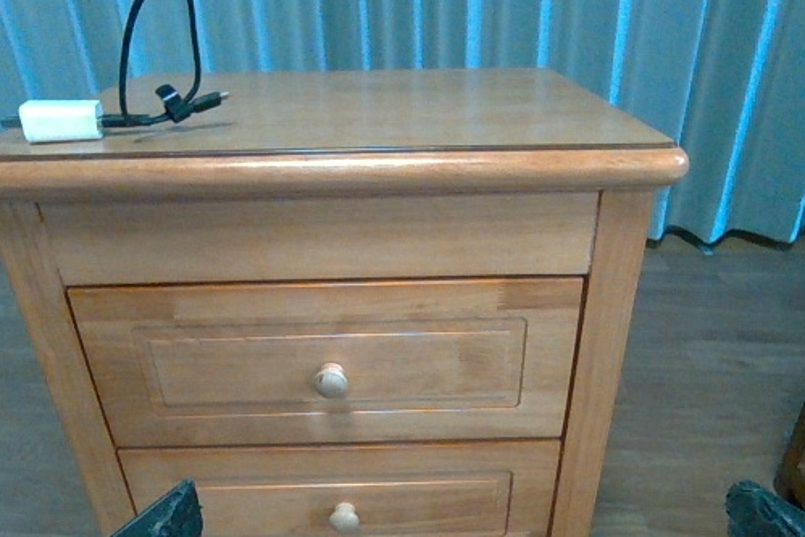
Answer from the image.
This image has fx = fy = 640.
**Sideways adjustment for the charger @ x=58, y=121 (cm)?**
Left by 23.2 cm

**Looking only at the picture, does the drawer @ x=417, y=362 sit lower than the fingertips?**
No

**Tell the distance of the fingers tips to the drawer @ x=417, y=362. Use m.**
0.385 m

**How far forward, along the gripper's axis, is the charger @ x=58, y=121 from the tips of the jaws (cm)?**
35.6 cm

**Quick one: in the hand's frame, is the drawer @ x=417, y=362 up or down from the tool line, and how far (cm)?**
Down by 17.9 cm

